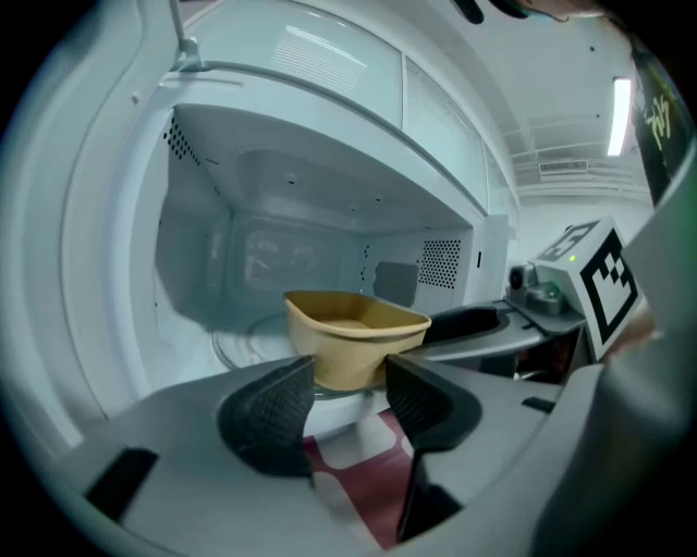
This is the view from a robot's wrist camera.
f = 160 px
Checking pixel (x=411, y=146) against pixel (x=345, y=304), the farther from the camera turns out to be pixel (x=345, y=304).
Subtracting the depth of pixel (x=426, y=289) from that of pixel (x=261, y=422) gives -19.2 cm.
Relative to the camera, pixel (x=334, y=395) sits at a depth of 12.0 cm.
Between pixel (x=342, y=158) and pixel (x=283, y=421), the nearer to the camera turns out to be pixel (x=283, y=421).
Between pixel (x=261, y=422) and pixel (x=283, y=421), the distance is 2.0 cm.
